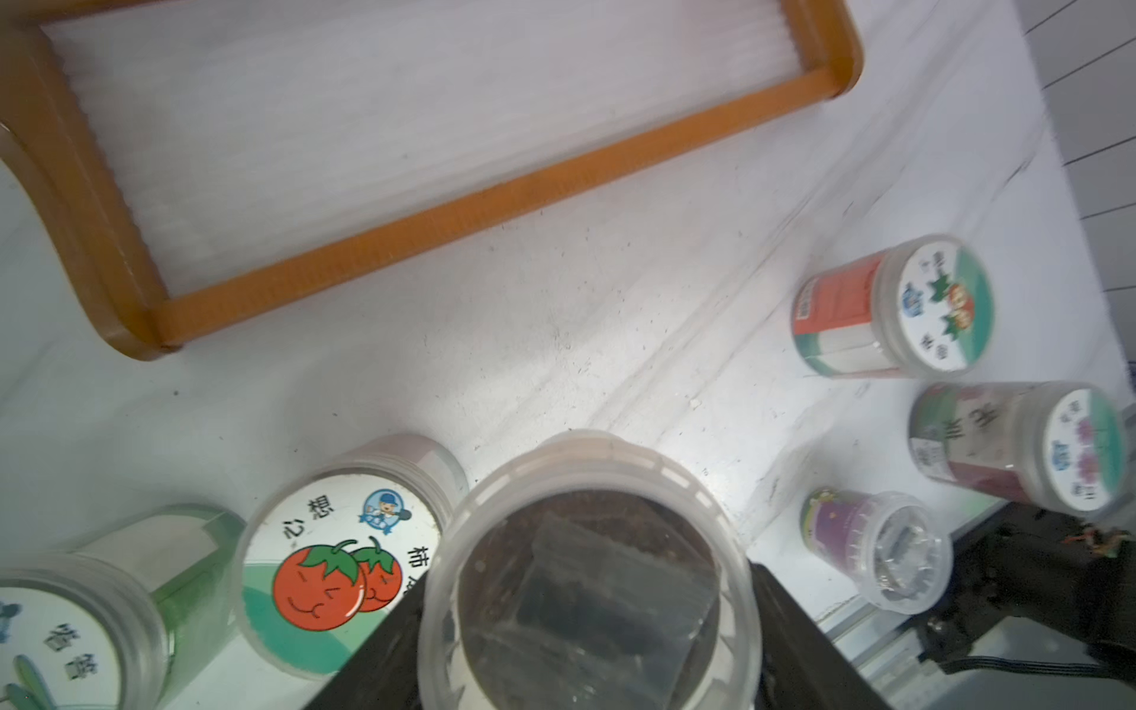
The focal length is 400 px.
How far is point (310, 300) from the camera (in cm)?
23.1
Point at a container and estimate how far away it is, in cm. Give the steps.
Pixel: (897, 314)
Edges: (873, 253), (911, 376)
Apparent size = sqrt((911 - 873)**2 + (376 - 253)**2) = 129 px
Real size ~ 7.5 cm
Distance = focal length * real size / apparent size = 400 * 7.5 / 129 = 23.3 cm
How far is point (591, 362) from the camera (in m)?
0.27
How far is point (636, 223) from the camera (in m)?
0.28
